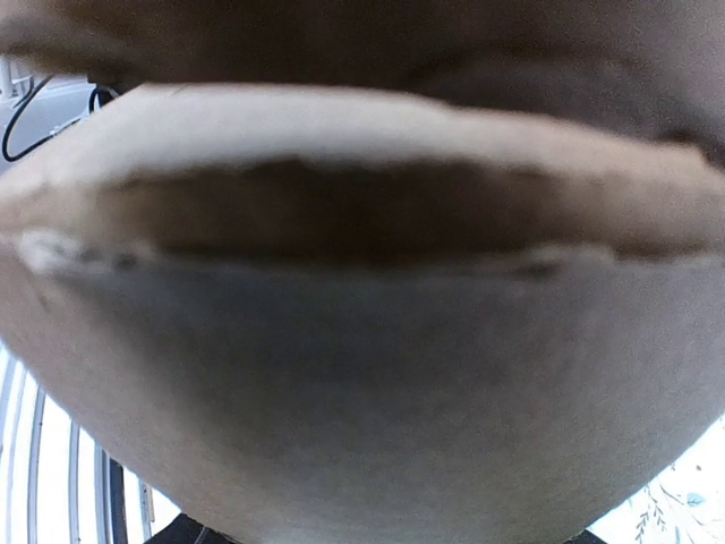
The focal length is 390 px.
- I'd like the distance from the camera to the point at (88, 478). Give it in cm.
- around 15.4 centimetres
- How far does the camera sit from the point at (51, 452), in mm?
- around 156 millimetres
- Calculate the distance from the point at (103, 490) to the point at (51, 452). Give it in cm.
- around 4.2 centimetres
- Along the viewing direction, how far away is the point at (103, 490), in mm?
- around 153 millimetres
